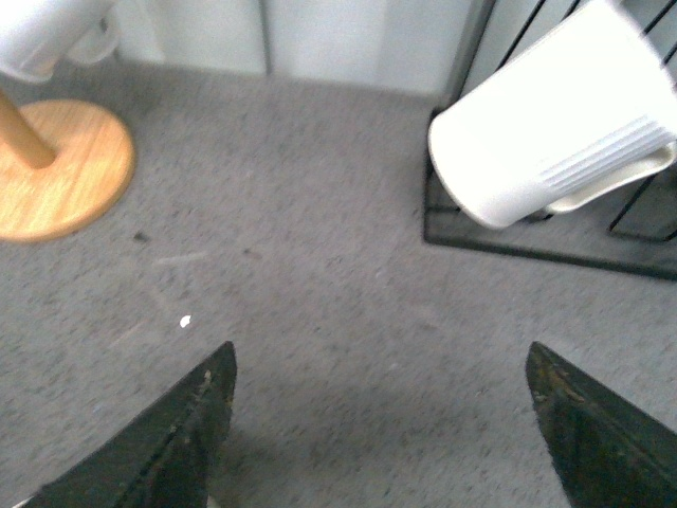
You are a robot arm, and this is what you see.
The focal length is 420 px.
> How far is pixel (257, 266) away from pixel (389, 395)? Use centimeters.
I'd say 12.4 cm.
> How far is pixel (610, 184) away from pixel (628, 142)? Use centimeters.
I'd say 6.5 cm.
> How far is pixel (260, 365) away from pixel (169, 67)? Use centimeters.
I'd say 29.8 cm.
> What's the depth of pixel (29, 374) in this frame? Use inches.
Around 10.1 in.
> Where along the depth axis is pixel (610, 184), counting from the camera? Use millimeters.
Estimated at 245 mm.
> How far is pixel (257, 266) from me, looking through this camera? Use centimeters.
Pixel (257, 266) sits about 29.6 cm away.
